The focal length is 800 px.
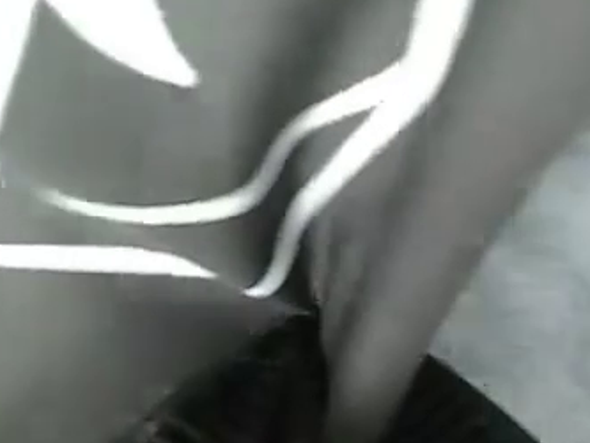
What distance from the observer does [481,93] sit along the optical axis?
0.332 feet

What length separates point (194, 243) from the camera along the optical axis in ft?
0.396

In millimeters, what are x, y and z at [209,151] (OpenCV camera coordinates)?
(-12, -10, 113)

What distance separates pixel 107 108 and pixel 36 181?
0.016 metres

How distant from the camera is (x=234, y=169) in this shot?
0.114 meters

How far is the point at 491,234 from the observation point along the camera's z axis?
110 mm

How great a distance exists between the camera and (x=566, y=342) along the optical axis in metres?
0.121

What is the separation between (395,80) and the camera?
104mm

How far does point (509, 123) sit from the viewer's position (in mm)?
102

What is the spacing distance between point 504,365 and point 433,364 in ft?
0.040

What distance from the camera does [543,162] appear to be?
104mm

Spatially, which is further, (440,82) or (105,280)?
(105,280)

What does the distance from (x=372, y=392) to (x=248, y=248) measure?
28 mm

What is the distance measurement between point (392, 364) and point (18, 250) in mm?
57

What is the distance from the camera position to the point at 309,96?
0.107 meters

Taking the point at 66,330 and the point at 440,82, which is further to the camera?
the point at 66,330

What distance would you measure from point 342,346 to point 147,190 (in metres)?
0.037

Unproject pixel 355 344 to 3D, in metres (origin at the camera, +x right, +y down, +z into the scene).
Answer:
(0.009, 0.019, 0.120)

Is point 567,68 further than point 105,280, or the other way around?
point 105,280

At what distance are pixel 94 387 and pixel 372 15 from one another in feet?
0.248

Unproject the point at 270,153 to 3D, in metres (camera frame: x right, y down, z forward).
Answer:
(-0.003, -0.009, 0.112)
